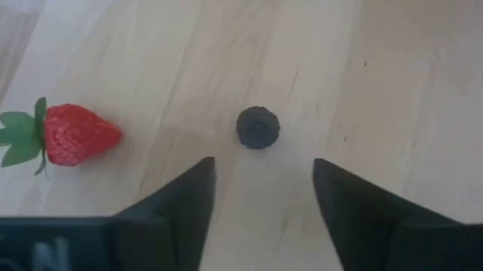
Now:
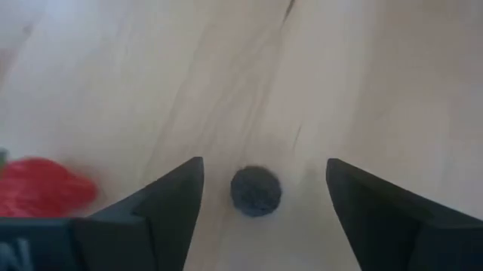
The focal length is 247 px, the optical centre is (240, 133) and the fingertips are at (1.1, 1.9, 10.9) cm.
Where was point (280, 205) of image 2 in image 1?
[279, 140]
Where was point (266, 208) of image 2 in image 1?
[266, 142]
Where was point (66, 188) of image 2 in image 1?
[98, 127]
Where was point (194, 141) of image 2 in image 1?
[202, 90]
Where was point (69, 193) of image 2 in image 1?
[101, 132]
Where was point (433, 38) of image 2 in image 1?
out of view
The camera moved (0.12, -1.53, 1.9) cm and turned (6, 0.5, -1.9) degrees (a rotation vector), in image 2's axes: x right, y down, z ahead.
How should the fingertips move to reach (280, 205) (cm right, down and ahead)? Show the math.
Match in image 1: (279, 140)
Lens distortion: small
Without the rotation = (279, 140) rotated by (-6, -0.5, 1.9) degrees = (276, 167)
Shift in y = 167 - 205 = -38 px
Pixels from centre = 167 - 133 = 34 px
Depth = (focal length * move down - pixels from centre * move ahead) / shift = (247 * (-1.53) - 34 * 1.9) / (-38) = (-377.91 - 64.6) / (-38) = -442.51 / (-38) = 11.6 cm
Right of the camera = (x - centre x) * depth / focal length = (280 - 240) * 11.6 / 247 = 1.9 cm
Down from the camera = (y - centre y) * depth / focal length = (205 - 133) * 11.6 / 247 = 3.4 cm
From the fingertips = (right, down, depth) - fingertips = (1.9, 3.4, 11.6) - (1.1, 1.9, 10.9) = (0.8, 1.5, 0.7) cm
Between the fingers? maybe
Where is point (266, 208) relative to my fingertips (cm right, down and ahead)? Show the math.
Match in image 1: (266, 142)
Lens distortion: small
Without the rotation = (266, 142) rotated by (-6, -0.5, 1.9) degrees = (263, 169)
Shift in y = 169 - 208 = -39 px
Pixels from centre = 169 - 133 = 36 px
Depth = (focal length * move down - pixels from centre * move ahead) / shift = (247 * (-1.53) - 36 * 1.9) / (-39) = (-377.91 - 68.4) / (-39) = -446.31 / (-39) = 11.4 cm
Right of the camera = (x - centre x) * depth / focal length = (266 - 240) * 11.4 / 247 = 1.2 cm
Down from the camera = (y - centre y) * depth / focal length = (208 - 133) * 11.4 / 247 = 3.5 cm
From the fingertips = (right, down, depth) - fingertips = (1.2, 3.5, 11.4) - (1.1, 1.9, 10.9) = (0.1, 1.6, 0.5) cm
Between the fingers? maybe
